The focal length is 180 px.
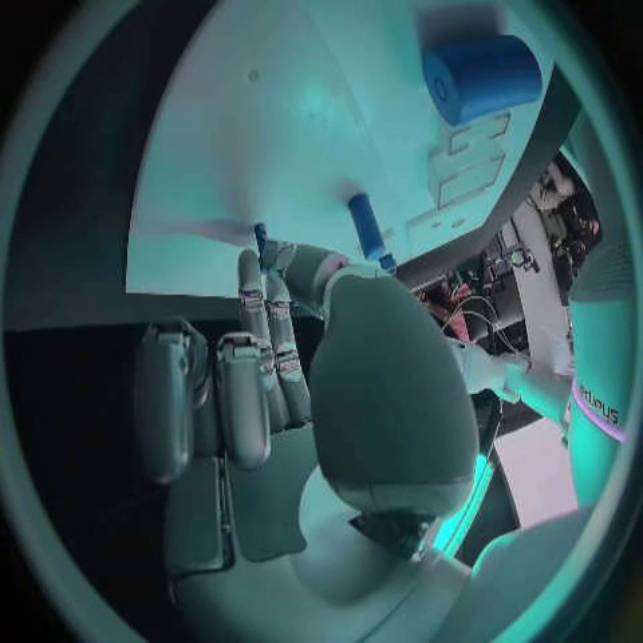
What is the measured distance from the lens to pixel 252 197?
102mm

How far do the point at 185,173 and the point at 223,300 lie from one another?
188mm

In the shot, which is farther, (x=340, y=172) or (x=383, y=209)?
(x=383, y=209)

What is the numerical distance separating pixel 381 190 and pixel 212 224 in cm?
13.4

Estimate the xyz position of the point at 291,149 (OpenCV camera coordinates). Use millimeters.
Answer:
(-14, -75, 80)

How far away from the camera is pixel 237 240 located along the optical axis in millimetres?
134

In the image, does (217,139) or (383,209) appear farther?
(383,209)

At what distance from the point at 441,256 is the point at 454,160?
0.356m

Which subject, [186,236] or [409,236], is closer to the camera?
[186,236]

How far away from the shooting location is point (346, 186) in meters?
0.119

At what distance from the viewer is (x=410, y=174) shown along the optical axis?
0.386ft

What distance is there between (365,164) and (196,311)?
10.46 inches

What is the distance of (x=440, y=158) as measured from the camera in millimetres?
96

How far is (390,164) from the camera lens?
10.6 centimetres

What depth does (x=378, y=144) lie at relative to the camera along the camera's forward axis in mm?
89

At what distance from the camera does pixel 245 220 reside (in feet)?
0.384

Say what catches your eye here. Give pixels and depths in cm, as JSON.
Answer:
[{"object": "small blue peg", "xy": [365, 225], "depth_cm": 11.7}]

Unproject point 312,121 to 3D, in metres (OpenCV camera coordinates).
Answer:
(-0.002, -0.081, 0.069)
